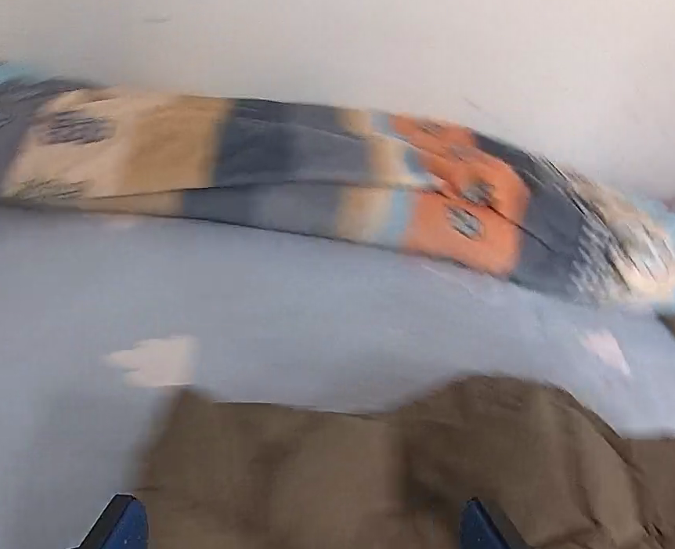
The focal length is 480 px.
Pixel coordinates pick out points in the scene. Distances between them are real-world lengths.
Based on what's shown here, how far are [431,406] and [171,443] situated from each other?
0.17 m

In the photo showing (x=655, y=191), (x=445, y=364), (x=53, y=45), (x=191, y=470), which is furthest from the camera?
(x=655, y=191)

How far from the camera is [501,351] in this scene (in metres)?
0.55

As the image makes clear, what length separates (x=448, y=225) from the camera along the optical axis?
0.66 metres

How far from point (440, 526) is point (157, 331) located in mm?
323

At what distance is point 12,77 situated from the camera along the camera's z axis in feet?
2.02

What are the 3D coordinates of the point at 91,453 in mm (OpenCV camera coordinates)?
(-176, 121, 293)

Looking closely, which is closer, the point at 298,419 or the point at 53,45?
the point at 298,419

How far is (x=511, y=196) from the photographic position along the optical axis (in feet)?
2.24

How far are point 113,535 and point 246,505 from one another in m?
0.12

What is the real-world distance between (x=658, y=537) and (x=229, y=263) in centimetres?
50.8

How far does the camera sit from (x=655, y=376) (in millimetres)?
598

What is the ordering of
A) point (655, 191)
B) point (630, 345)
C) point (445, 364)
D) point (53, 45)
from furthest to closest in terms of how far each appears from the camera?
1. point (655, 191)
2. point (53, 45)
3. point (630, 345)
4. point (445, 364)

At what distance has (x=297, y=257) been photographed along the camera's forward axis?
61.8 cm

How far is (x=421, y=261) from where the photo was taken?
69.1 cm

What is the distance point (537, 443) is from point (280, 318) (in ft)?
1.02

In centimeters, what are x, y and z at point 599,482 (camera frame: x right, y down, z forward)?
(15.3, 11.0, 22.7)

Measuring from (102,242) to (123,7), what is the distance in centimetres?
66.7

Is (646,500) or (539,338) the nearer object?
(646,500)

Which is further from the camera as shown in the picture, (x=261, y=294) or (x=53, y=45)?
(x=53, y=45)

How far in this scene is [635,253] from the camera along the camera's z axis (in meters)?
0.67

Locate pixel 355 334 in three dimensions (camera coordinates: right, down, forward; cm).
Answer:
(1.8, 6.2, 49.9)

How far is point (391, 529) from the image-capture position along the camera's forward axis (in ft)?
0.67
